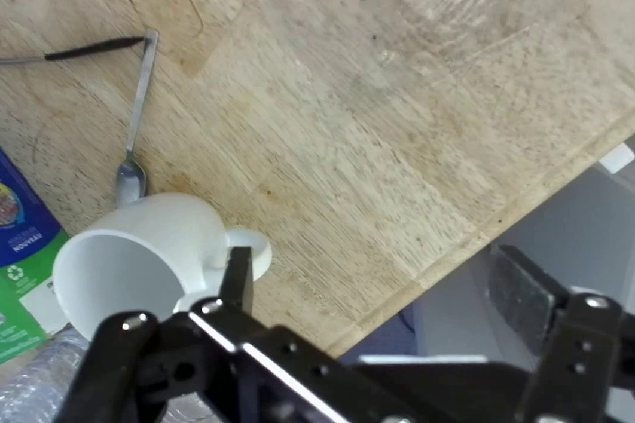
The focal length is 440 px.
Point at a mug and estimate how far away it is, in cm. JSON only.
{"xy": [143, 263], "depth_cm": 32.6}
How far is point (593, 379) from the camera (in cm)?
8.1
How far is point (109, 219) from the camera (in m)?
0.27
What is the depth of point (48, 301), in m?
0.35
